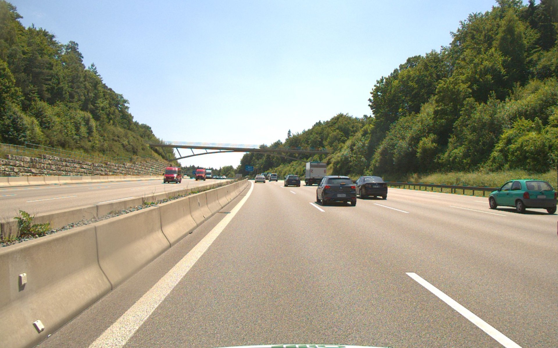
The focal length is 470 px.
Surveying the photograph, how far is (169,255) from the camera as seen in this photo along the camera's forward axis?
8.64m

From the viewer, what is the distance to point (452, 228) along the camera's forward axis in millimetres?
13425

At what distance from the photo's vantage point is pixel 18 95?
2721 inches

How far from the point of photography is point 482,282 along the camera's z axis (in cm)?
677

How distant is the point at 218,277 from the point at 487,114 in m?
53.9

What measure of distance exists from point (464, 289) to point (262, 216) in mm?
11104

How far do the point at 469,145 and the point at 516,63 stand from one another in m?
24.7

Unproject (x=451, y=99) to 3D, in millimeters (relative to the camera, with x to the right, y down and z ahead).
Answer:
(24330, -9979, 68135)

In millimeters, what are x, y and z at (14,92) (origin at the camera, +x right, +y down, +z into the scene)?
(-39253, -10885, 68442)

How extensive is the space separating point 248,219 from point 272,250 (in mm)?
6261

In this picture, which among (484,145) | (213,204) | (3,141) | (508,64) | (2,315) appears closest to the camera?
(2,315)

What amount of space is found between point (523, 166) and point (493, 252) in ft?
126

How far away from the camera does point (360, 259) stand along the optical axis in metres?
8.49

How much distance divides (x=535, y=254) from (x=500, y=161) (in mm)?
42142

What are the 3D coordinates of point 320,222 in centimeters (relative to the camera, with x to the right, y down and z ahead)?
(117, 156, 1492)

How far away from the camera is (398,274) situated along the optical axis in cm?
726

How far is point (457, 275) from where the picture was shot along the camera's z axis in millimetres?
7234

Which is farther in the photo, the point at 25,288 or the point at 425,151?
the point at 425,151

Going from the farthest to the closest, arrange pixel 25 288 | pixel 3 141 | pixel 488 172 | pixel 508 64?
pixel 508 64
pixel 3 141
pixel 488 172
pixel 25 288

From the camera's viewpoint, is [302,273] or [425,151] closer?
[302,273]

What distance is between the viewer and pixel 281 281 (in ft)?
21.9

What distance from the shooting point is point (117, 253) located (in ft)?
21.8

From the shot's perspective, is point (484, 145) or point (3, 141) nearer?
point (484, 145)
